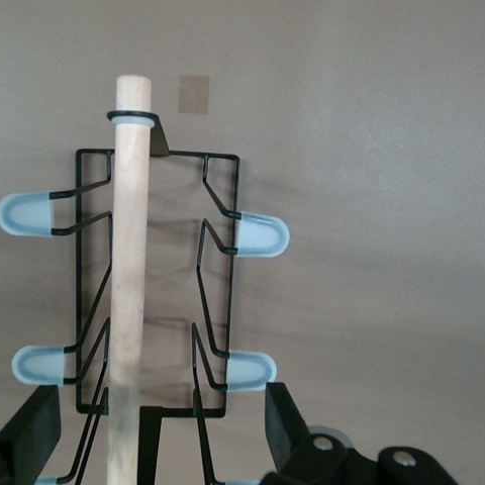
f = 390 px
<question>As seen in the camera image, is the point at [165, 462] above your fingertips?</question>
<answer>No</answer>
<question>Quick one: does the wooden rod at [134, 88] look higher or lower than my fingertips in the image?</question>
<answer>Higher</answer>
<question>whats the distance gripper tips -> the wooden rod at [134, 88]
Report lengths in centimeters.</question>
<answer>Around 12 centimeters</answer>
